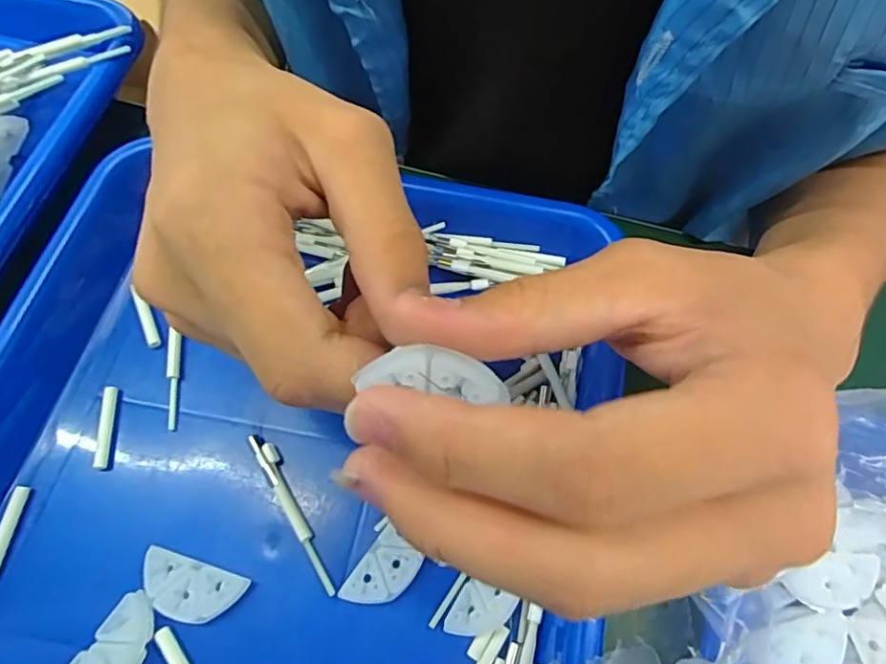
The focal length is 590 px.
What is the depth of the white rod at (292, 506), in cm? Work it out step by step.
Edges: (257, 435), (334, 594)
Actual size ≈ 6.9 cm
Apparent size = √((334 - 257)² + (594 - 435)²) = 177 px
Distance from the camera = focal length · actual size / apparent size = 590 · 6.9 / 177 = 23.0 cm
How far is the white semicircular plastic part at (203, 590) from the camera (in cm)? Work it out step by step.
Edges: (144, 557), (245, 593)
Actual size ≈ 4.0 cm
Apparent size = √((245 - 144)² + (593 - 557)²) = 107 px
Distance from the camera = focal length · actual size / apparent size = 590 · 4.0 / 107 = 22.1 cm
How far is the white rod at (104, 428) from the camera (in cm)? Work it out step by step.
Edges: (112, 386), (101, 471)
Actual size ≈ 3.5 cm
Apparent size = √((112 - 101)² + (471 - 386)²) = 86 px
Distance from the camera = focal length · actual size / apparent size = 590 · 3.5 / 86 = 24.0 cm
